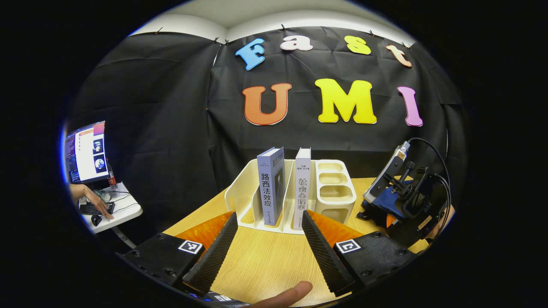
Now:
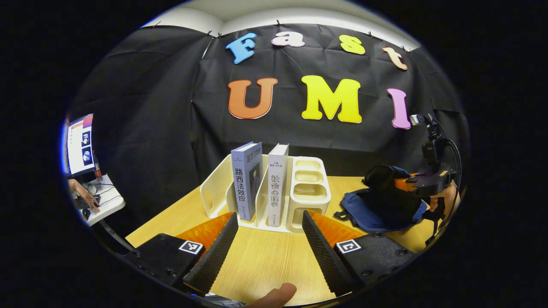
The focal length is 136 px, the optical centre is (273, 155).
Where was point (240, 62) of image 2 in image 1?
[252, 68]
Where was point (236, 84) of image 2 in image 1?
[251, 91]
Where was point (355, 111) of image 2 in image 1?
[369, 112]
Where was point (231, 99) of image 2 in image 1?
[247, 106]
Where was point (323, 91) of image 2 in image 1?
[337, 93]
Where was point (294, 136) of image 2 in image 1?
[312, 140]
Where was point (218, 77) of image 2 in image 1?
[231, 84]
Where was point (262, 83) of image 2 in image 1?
[276, 89]
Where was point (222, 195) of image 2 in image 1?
[246, 200]
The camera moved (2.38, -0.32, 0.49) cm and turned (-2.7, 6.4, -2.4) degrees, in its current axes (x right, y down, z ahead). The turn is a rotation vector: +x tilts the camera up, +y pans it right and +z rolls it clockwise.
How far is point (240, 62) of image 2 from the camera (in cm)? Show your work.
Match in image 1: (252, 68)
Lens distortion: too large to triangulate
Estimated depth ≈ 62.8 cm
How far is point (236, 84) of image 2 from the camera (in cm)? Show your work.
Match in image 1: (251, 91)
Lens distortion: too large to triangulate
Estimated depth ≈ 66.3 cm
